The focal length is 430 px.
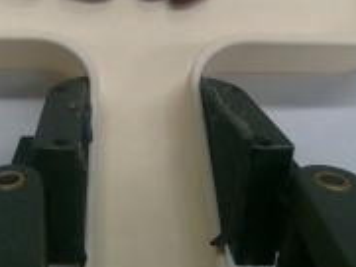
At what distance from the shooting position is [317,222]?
6.7cm

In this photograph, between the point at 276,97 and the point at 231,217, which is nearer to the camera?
the point at 231,217

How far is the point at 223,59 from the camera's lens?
0.108 m

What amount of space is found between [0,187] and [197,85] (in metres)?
0.053

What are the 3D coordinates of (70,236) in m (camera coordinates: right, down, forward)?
(-0.019, 0.018, 0.074)

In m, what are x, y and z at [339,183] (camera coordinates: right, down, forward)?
(0.026, 0.008, 0.076)

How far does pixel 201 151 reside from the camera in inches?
3.93

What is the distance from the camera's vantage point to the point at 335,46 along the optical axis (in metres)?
0.106

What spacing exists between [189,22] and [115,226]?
6.1cm

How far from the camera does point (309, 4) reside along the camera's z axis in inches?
5.21

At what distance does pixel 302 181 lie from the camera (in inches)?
2.92

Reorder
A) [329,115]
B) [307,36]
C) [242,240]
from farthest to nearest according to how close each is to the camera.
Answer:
[329,115], [307,36], [242,240]

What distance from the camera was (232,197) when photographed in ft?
0.268

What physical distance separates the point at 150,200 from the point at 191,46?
45 mm

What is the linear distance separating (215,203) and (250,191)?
1.5 centimetres

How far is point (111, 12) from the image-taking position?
119mm

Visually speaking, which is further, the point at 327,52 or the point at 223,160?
the point at 327,52

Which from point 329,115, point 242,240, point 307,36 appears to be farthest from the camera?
point 329,115

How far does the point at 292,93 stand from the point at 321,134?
1.5 cm

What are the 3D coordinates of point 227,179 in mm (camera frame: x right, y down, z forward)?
(9, 9, 84)

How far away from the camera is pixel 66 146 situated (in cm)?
7.0

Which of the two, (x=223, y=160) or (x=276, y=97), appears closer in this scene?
(x=223, y=160)

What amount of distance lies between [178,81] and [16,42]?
0.135ft
